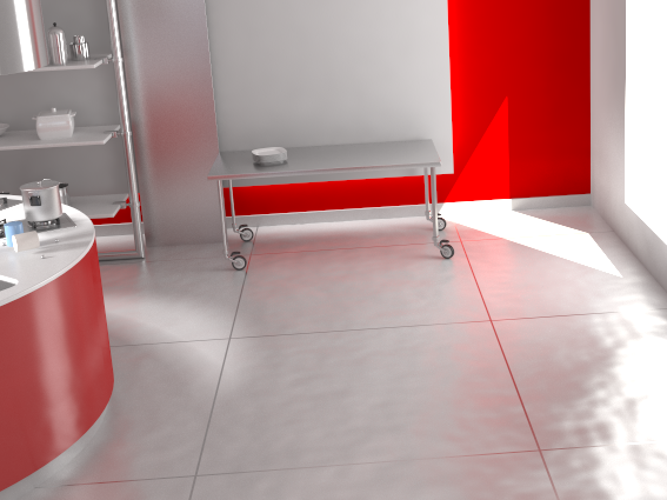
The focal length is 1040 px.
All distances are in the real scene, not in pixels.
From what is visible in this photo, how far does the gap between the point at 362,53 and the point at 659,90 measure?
2087 mm

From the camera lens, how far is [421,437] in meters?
4.78

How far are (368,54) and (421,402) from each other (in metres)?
3.16

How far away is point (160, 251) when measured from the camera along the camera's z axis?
7.70m

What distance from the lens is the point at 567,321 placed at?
5.91 metres

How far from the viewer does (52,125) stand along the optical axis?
7.15 m

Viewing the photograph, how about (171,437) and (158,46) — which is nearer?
(171,437)

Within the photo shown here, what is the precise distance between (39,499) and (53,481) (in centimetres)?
14

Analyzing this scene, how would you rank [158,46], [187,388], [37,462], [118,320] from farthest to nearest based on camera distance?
[158,46], [118,320], [187,388], [37,462]

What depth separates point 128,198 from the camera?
8.07 metres

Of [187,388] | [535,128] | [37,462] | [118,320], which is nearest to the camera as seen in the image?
[37,462]

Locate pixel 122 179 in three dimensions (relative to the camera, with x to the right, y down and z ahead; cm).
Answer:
(-153, -52, 772)

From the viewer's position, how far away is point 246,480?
14.9 ft

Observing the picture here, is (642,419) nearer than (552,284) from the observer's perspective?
Yes

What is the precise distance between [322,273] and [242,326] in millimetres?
956

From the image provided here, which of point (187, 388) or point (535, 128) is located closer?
point (187, 388)

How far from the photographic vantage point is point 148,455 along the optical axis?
4820mm

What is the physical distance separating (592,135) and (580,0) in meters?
1.03

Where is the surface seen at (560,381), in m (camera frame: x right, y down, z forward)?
(1.14, 0.66, 5.20)

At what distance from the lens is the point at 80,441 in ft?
16.1

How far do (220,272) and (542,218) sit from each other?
2473 millimetres

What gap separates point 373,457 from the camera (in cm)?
465

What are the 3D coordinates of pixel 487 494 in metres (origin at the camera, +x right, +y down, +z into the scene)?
(0.63, 1.00, 4.28)
